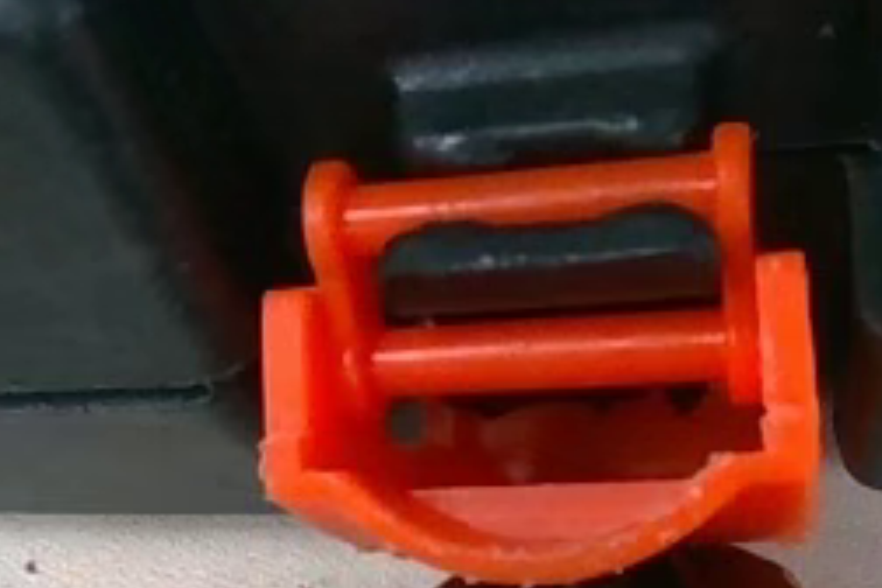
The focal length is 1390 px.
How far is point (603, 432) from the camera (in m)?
0.077
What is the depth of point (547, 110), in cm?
6.8
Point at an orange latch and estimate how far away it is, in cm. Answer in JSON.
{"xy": [526, 481], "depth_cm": 7.7}
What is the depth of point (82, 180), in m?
0.066
